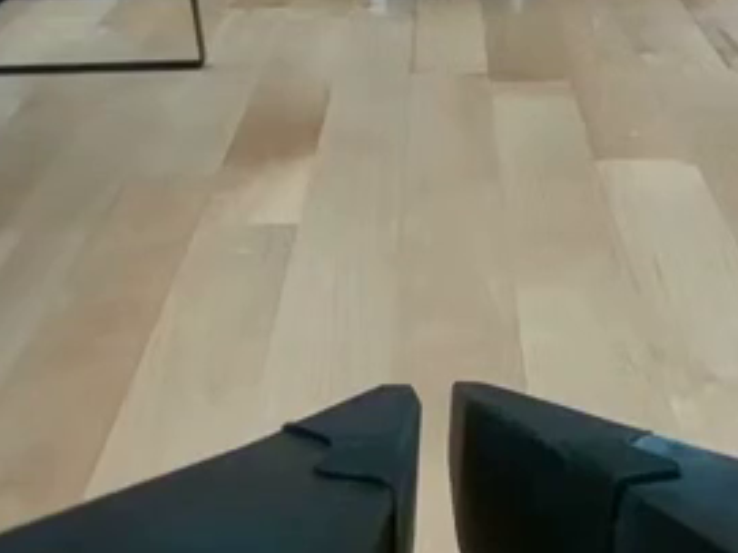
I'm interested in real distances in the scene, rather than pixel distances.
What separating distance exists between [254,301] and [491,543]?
0.937 ft

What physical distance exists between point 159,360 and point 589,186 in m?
0.226

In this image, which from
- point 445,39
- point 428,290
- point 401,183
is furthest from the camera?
point 445,39

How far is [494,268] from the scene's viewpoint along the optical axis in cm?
38.0

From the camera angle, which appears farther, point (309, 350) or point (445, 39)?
point (445, 39)

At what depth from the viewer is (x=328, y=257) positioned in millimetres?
393

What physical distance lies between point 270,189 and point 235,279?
0.079 metres

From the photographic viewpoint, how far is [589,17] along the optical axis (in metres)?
0.633

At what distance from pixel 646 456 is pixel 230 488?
0.033 meters

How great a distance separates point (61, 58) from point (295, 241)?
318 mm

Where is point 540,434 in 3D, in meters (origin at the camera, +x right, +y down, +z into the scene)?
(0.015, 0.014, 0.078)

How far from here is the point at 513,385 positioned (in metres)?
0.317

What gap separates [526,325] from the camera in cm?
34.6

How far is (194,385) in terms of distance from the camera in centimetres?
32.5

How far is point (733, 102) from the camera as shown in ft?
1.669

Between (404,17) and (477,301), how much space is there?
0.353 meters

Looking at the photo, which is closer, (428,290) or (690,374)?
(690,374)

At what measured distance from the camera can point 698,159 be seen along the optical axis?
45.4 cm

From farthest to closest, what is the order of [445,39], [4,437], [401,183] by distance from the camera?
[445,39] > [401,183] > [4,437]

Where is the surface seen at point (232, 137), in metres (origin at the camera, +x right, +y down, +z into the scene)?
(-0.077, -0.079, 0.498)

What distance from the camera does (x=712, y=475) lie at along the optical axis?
65 millimetres

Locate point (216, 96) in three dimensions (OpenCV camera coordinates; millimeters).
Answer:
(-95, -112, 547)

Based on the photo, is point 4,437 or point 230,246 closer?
point 4,437
